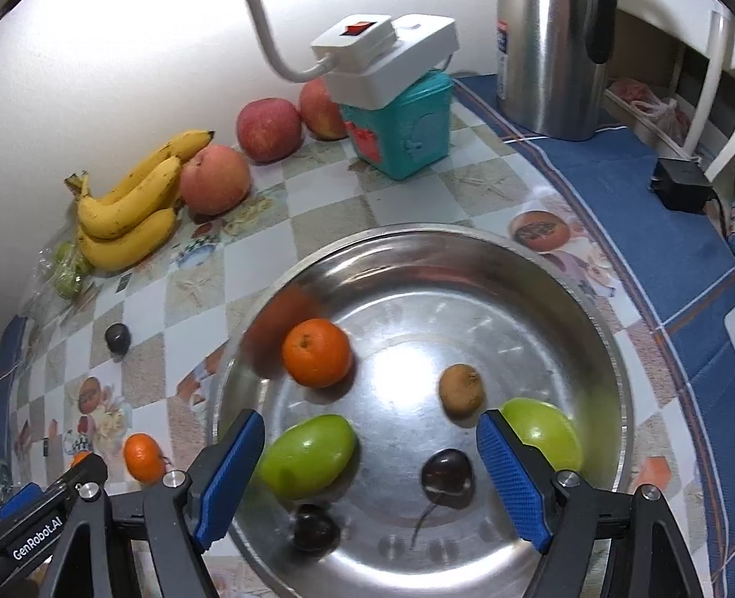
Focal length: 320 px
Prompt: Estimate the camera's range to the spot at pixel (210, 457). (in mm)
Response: roughly 78 millimetres

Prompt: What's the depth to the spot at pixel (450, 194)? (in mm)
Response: roughly 251 millimetres

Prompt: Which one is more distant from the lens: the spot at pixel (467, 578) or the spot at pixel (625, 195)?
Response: the spot at pixel (625, 195)

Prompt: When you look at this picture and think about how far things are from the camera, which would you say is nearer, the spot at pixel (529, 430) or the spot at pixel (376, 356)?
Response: the spot at pixel (529, 430)

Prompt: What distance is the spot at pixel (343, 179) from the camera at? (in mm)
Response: roughly 283 millimetres

